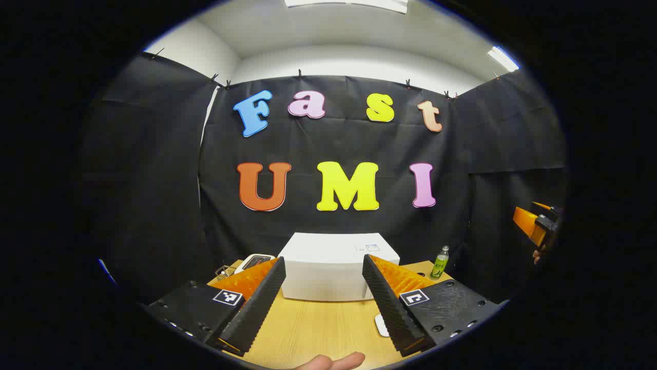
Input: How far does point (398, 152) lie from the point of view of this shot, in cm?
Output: I'd estimate 86.4 cm.
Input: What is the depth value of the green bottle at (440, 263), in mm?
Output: The camera is 497 mm from the green bottle at (440, 263).
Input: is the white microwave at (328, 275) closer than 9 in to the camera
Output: nope
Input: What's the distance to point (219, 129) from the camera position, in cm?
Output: Roughly 79.9 cm.
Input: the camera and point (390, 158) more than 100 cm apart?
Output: nope
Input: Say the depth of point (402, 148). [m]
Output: About 0.863 m from the camera.
